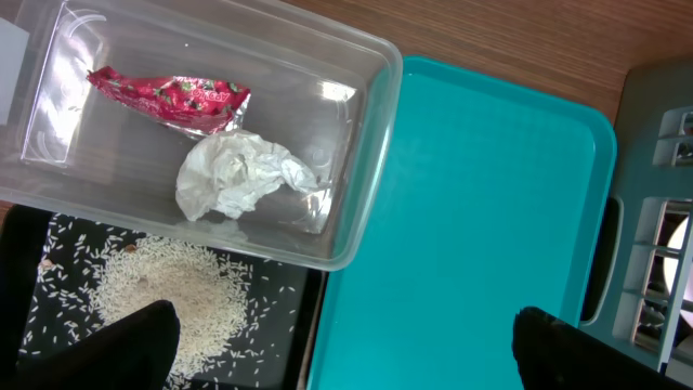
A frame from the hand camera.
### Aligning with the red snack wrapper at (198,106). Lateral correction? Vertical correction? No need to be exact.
It needs 0.14 metres left and 0.00 metres up.

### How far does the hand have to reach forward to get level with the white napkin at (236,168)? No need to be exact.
The white napkin at (236,168): 0.23 metres.

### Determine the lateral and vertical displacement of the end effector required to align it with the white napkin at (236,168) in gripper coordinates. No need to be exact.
Go 0.10 metres left and 0.05 metres down.

